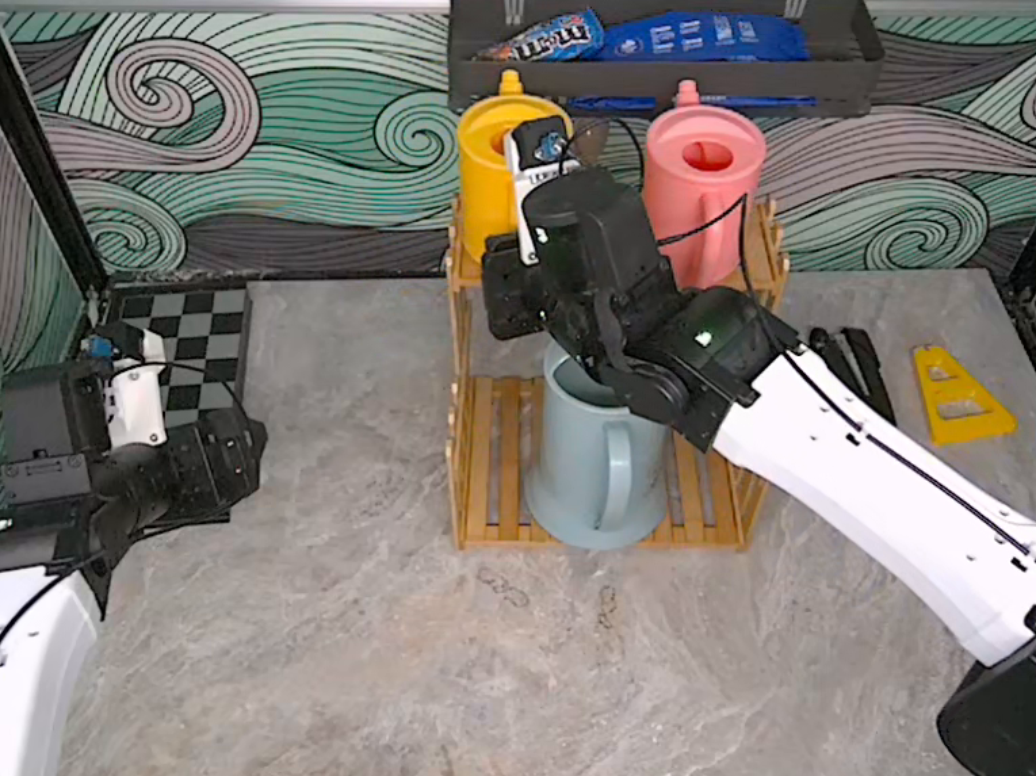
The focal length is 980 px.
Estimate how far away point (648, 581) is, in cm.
96.9
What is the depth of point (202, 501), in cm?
71.6
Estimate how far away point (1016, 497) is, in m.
1.033
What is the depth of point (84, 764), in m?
0.858
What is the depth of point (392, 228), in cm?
122.3
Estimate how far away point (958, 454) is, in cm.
107.6
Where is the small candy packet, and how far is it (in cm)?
(569, 37), 93.4 cm
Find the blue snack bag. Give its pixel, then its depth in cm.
(665, 37), 94.2 cm
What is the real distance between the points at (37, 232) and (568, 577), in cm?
73.5
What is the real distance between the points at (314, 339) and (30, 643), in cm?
70.6
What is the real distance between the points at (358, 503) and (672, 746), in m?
0.391
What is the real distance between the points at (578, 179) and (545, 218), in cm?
4.4
